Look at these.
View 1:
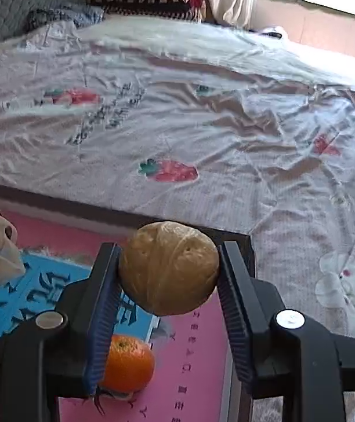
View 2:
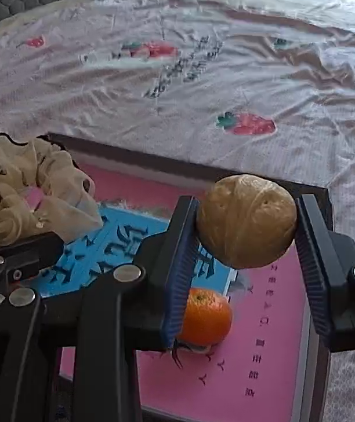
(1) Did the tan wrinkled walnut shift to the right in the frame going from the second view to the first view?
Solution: no
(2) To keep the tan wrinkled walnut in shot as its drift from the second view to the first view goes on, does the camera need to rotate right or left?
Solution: left
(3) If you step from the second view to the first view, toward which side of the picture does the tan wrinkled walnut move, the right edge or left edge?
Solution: left edge
